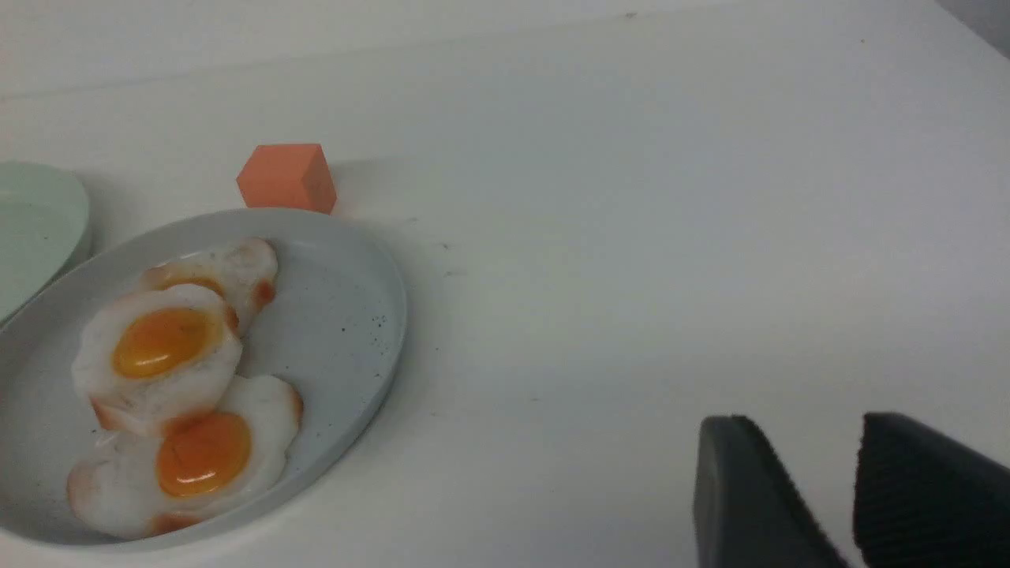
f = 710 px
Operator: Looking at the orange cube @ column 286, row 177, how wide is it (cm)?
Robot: Approx. 3.4 centimeters.
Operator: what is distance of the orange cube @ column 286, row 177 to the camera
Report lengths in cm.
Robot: Approx. 36.6 centimeters.
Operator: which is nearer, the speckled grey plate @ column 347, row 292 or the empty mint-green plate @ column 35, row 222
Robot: The speckled grey plate.
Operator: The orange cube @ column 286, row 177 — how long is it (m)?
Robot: Approx. 0.049 meters.
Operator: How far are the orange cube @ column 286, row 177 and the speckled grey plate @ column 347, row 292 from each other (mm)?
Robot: Approx. 71 millimeters.
